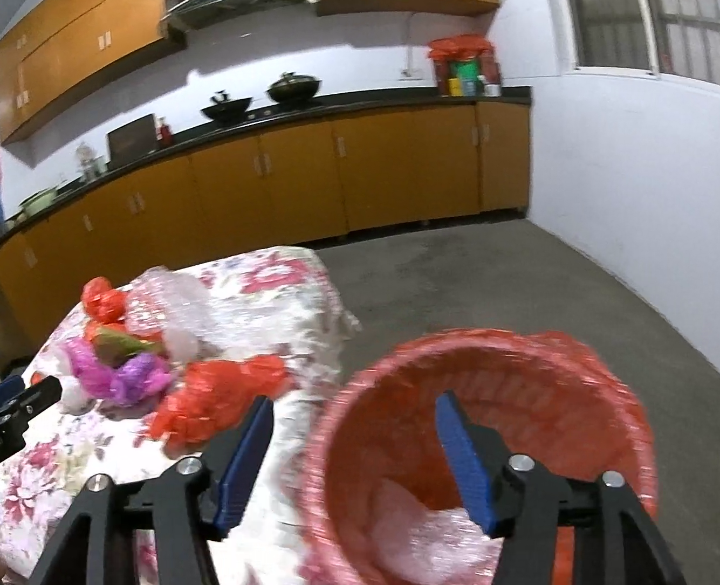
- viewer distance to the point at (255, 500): 19 cm.
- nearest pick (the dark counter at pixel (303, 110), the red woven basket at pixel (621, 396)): The red woven basket.
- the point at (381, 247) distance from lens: 179 cm.
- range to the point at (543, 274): 136 cm.
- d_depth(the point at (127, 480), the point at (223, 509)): 14 cm.
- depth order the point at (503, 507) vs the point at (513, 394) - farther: The point at (513, 394).
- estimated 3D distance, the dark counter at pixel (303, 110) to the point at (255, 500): 169 cm.
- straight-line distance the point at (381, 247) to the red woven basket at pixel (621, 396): 162 cm.
